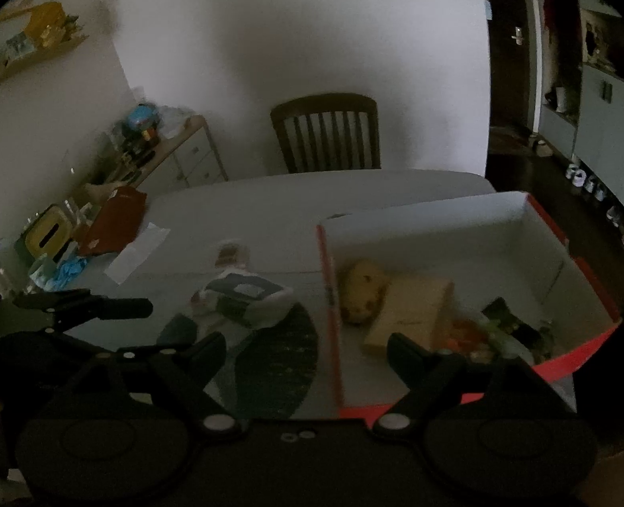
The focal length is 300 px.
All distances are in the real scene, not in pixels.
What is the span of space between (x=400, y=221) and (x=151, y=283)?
0.433 meters

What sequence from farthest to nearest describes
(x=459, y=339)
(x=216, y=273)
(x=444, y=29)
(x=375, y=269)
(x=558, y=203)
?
(x=558, y=203), (x=444, y=29), (x=216, y=273), (x=375, y=269), (x=459, y=339)

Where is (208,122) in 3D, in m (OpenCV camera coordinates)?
(-0.481, -0.624, 1.244)

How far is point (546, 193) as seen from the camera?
1.574 meters

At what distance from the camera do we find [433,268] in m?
0.379

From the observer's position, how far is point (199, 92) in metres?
1.139

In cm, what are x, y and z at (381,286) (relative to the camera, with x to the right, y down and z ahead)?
(8.2, 3.8, 34.4)

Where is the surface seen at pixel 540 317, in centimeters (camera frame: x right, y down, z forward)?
(29.0, 7.6, 28.8)

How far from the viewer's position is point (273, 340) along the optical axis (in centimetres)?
35.6

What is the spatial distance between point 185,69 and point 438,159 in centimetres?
121.7

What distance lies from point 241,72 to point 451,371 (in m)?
1.320

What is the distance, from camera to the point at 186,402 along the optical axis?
6.0 cm

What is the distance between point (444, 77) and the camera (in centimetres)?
96.1

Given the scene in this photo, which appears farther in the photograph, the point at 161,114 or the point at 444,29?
the point at 161,114

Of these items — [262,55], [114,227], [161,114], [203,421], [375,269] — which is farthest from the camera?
[161,114]

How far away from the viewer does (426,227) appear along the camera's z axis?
13.30 inches

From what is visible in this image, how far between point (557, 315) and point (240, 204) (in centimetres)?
59.5

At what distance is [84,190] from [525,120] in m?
3.405

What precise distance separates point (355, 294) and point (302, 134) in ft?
3.530

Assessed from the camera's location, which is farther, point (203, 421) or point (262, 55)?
point (262, 55)

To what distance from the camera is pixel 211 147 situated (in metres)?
1.305

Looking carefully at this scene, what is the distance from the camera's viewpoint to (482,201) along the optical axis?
0.314m
